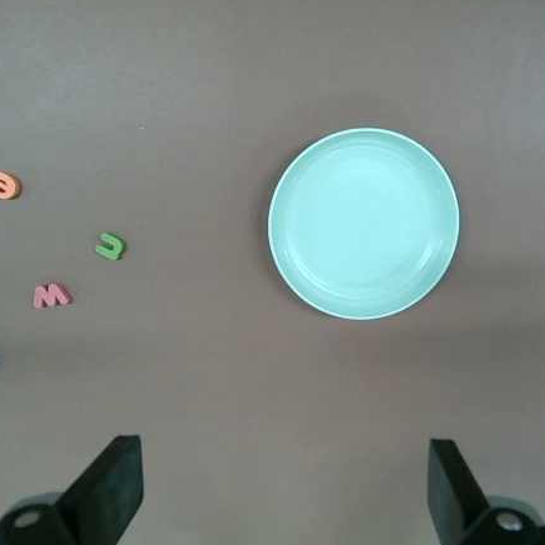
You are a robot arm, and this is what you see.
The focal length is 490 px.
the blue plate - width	197 mm.
